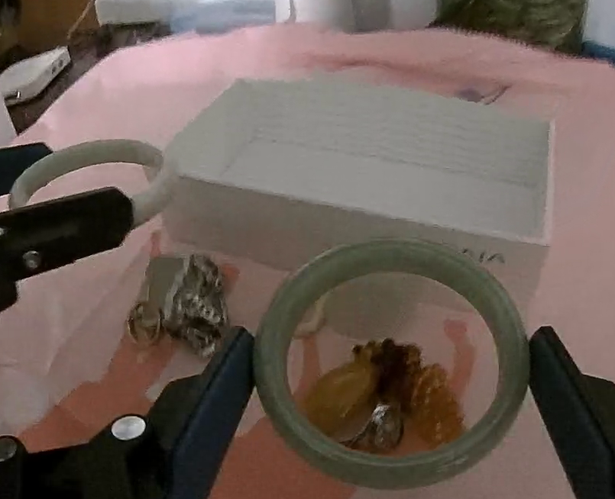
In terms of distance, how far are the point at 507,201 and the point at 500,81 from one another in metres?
0.113

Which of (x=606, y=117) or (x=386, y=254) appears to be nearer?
(x=386, y=254)

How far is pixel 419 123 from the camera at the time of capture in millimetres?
239

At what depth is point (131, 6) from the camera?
22.48 inches

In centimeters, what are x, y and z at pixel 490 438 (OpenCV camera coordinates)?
(4.0, 4.4, 9.6)

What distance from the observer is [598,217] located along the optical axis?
0.211 metres

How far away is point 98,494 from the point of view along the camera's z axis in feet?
0.198

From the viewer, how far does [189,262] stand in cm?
22.0

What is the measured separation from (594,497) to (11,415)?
0.227m

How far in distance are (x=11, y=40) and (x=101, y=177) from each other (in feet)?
8.071

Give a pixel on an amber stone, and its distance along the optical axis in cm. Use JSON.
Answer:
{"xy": [386, 389], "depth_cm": 15.7}

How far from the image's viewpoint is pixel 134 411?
179 millimetres

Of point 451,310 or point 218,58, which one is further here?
point 218,58

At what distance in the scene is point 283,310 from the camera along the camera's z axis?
0.399 ft

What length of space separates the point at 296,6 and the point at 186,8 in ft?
0.822

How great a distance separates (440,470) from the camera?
9.5cm

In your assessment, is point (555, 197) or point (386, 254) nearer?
point (386, 254)

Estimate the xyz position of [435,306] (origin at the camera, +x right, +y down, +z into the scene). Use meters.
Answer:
(0.054, 0.025, 0.194)

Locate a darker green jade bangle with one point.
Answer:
(394,468)
